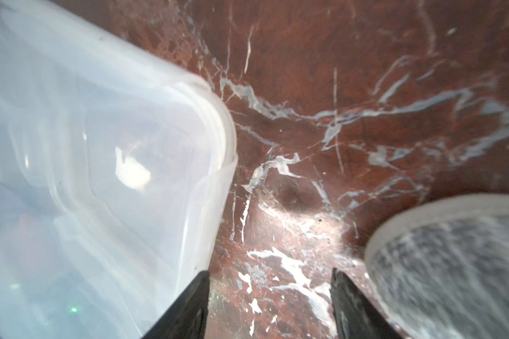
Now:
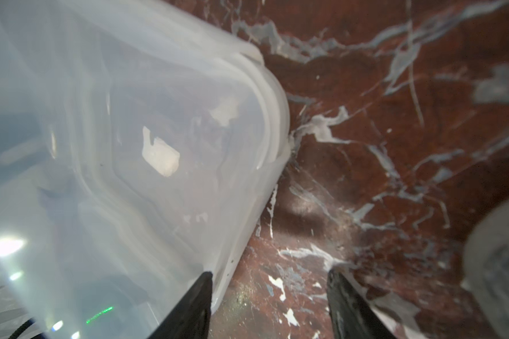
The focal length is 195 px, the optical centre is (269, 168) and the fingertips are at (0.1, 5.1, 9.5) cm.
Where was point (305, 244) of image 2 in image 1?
[268, 247]
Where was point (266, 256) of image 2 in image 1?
[237, 256]
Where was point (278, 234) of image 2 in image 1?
[248, 239]
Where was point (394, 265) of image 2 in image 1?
[327, 262]
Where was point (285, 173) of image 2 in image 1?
[255, 193]
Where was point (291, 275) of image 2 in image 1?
[256, 272]
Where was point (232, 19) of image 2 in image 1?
[221, 76]
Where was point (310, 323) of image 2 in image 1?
[269, 309]
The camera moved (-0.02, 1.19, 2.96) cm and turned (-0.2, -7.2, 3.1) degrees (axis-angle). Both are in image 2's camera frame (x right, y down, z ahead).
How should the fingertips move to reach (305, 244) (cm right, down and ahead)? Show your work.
In image 1: (268, 247)
Lens distortion: small
Corrected for the turn = (268, 247) rotated by (0.2, 7.2, -3.1) degrees = (297, 246)
Parallax in x = 297 - 305 = -8 px, too small to triangulate
Depth ≈ 9.9 cm
Right of the camera ≈ 1.9 cm
Down from the camera ≈ 3.6 cm
Offset = (right, down, depth) - fingertips = (1.9, 3.6, 9.9) - (0.1, 5.1, 9.5) = (1.8, -1.5, 0.4) cm
Is that point where the fingertips would close? maybe
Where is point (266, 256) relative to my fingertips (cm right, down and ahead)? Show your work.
In image 1: (237, 256)
Lens distortion: small
Corrected for the turn = (237, 256) rotated by (0.2, 7.2, -3.1) degrees = (267, 255)
Parallax in x = 267 - 266 = 1 px, too small to triangulate
Depth ≈ 11.8 cm
Right of the camera ≈ -0.2 cm
Down from the camera ≈ 5.0 cm
Offset = (right, down, depth) - fingertips = (-0.2, 5.0, 11.8) - (0.1, 5.1, 9.5) = (-0.3, -0.1, 2.3) cm
Is that point where the fingertips would close? no
